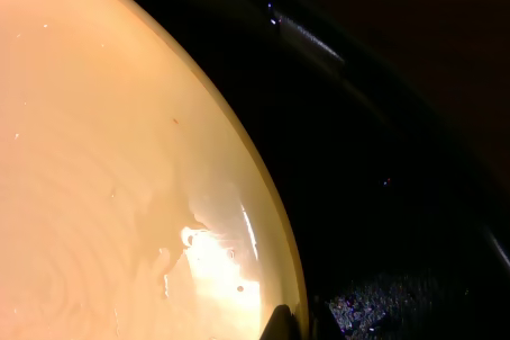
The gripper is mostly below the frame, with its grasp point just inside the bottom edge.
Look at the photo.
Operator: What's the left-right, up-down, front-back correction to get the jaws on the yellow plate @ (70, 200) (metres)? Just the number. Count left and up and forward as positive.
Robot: 0.063, 0.028, 0.021
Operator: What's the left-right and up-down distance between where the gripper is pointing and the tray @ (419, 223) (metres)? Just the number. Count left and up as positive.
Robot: -0.033, 0.027
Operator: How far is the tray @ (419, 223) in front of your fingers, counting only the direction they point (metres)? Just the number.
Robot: 0.011
